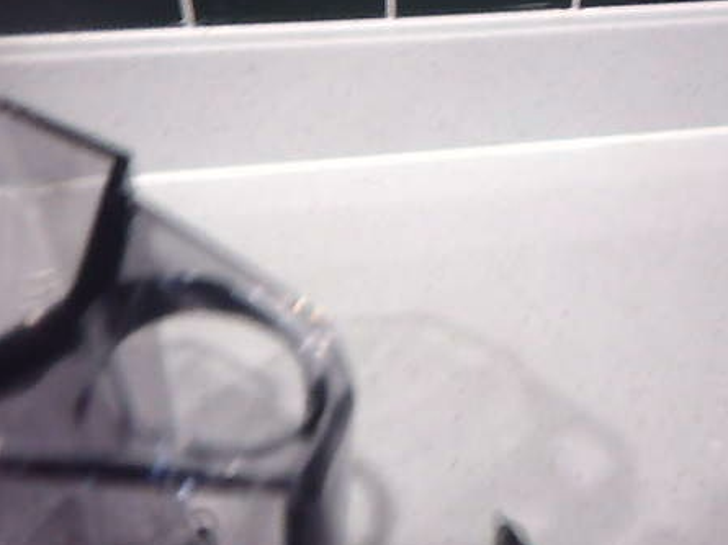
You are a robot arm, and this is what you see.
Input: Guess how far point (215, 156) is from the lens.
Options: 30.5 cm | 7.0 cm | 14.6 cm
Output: 30.5 cm
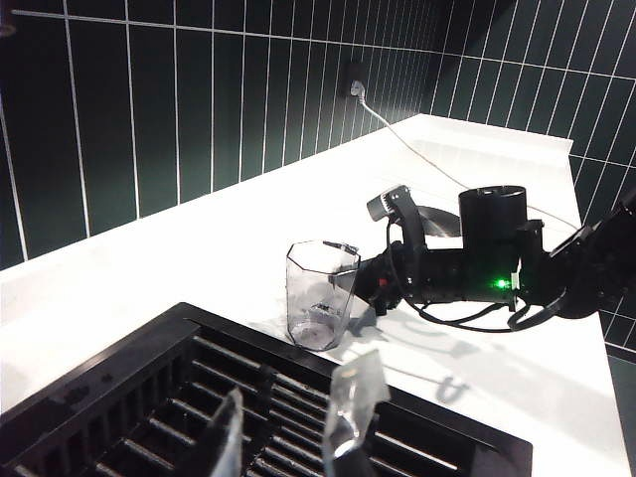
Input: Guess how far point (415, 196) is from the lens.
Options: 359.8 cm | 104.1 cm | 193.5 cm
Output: 104.1 cm
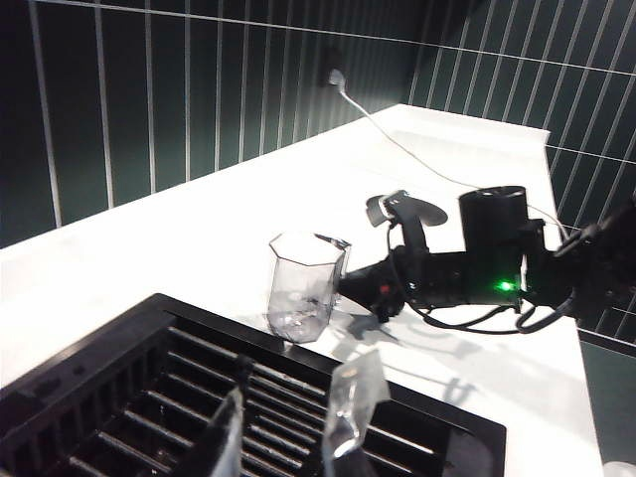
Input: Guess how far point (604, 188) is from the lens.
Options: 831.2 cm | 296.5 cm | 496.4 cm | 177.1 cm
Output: 177.1 cm
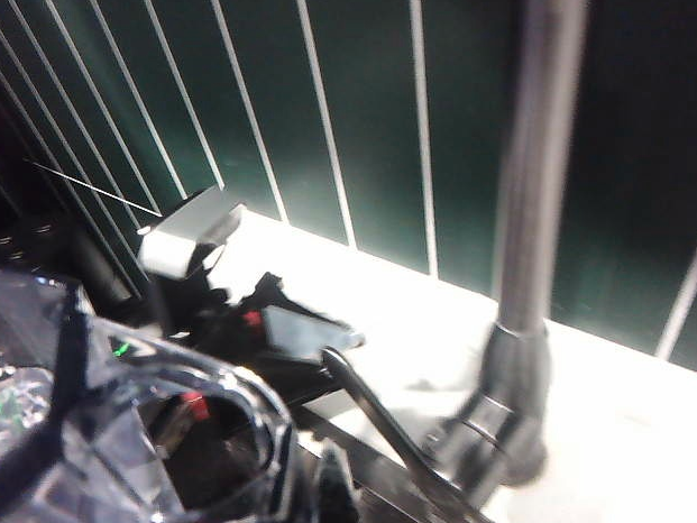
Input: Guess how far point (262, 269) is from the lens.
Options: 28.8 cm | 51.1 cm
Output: 51.1 cm
